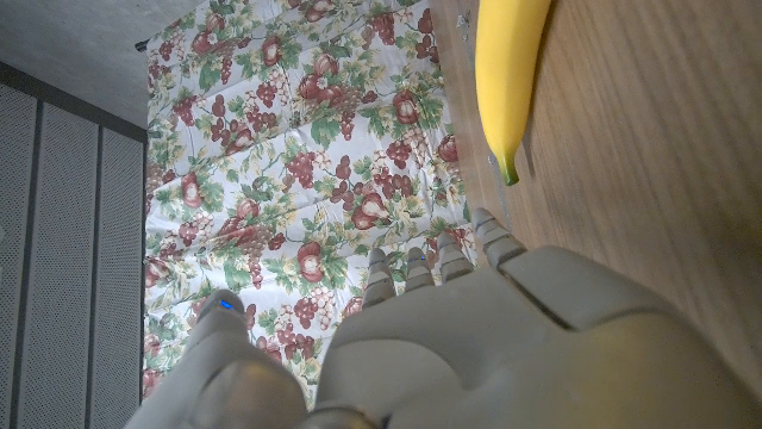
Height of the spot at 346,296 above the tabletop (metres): 0.297
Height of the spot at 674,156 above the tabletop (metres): 0.000
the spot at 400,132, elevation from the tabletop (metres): 0.120
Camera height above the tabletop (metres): 0.092
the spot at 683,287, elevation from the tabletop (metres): 0.000
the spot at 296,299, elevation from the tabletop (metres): 0.426
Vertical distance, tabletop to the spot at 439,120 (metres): 0.026
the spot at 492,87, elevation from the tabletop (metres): 0.032
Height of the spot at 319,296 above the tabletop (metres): 0.363
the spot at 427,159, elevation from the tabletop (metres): 0.068
